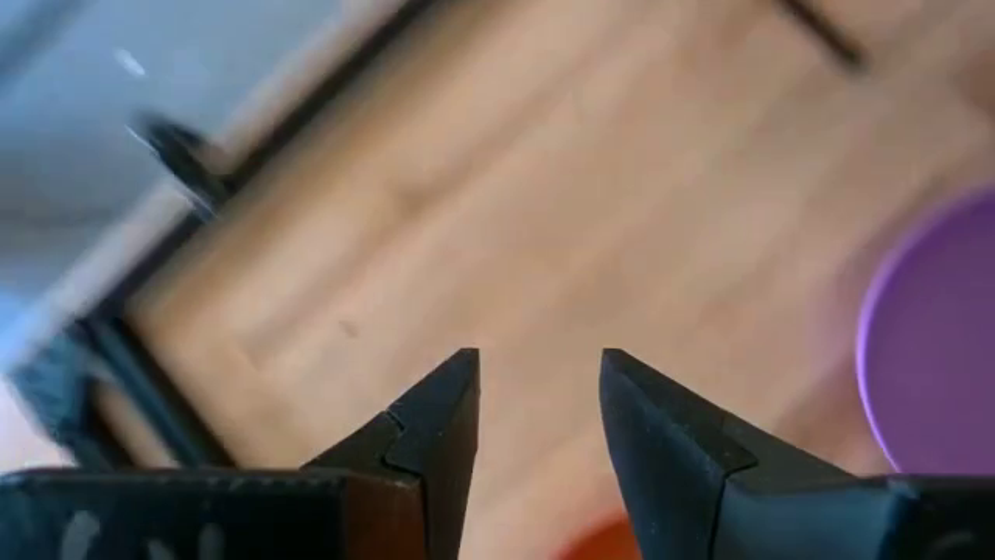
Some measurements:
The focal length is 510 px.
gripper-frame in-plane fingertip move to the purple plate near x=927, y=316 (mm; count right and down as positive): [224, 55]
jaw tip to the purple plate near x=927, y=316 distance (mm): 279
